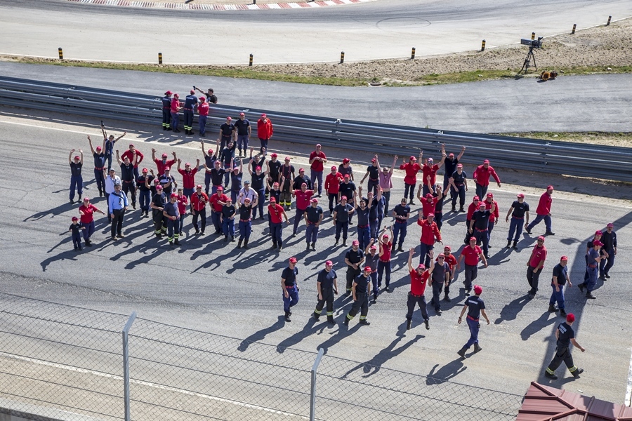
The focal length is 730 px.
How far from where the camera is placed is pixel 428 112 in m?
26.5

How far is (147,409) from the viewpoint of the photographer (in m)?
11.5

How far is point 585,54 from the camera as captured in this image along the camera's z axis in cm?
3291

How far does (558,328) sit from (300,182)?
25.9 feet

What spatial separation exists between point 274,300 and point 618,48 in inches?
988

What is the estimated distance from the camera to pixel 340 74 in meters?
30.8

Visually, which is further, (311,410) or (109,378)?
(109,378)

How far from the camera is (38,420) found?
9836mm

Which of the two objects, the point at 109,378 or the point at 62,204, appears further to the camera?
the point at 62,204

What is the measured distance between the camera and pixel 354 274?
50.0ft

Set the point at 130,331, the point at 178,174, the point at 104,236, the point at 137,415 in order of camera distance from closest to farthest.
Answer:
the point at 137,415, the point at 130,331, the point at 104,236, the point at 178,174

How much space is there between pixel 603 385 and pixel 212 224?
10050 mm

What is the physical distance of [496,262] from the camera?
1734 cm

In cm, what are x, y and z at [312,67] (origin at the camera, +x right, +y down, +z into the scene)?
(-17, -622, 3155)

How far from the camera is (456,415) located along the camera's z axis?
38.4 feet

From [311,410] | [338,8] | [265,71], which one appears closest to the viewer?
[311,410]

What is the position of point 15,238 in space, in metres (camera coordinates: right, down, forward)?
(-7.15, 0.68, 17.31)

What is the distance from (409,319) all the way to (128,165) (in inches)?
340

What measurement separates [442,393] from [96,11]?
31.4m

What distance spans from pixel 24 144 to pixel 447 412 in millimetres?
16371

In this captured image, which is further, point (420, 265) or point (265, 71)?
point (265, 71)

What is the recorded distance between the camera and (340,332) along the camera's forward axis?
14.4m

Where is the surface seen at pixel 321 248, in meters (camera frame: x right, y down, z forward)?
(0.15, 0.93, 17.70)
